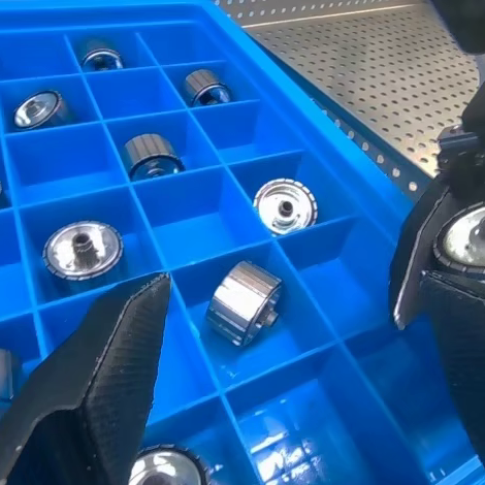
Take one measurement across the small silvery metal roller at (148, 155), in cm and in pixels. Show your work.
Real span ≈ 2.7 cm
Endpoints: (124, 161), (173, 150)
Span in pixels = √((173 − 124)² + (161 − 150)²) = 50 px
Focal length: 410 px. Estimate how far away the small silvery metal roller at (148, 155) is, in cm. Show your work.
Depth = focal length × real span / span in pixels = 410 × 2.7 / 50 = 22.1 cm
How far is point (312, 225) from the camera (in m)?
0.218
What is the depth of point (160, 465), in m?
0.131
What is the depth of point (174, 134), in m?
0.252
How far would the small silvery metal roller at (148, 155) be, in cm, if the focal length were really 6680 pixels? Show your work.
Depth = focal length × real span / span in pixels = 6680 × 2.7 / 50 = 360.7 cm
